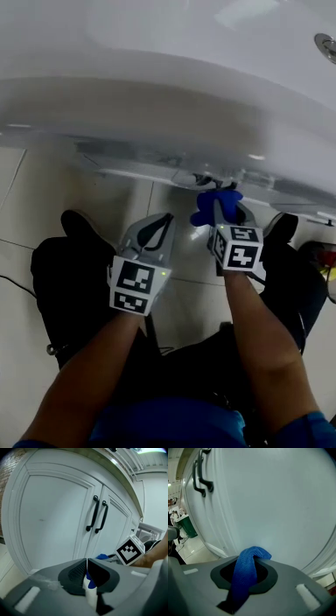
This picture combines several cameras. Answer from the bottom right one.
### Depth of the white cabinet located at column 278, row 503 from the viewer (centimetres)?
5.2 centimetres.

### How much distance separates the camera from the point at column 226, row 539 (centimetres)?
12.4 centimetres.

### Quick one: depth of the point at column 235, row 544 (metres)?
0.122 metres.

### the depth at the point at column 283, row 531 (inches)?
2.7 inches.

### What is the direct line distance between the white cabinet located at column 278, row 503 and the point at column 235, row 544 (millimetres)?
120 millimetres.

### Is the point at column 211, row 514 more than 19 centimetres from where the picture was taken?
No.

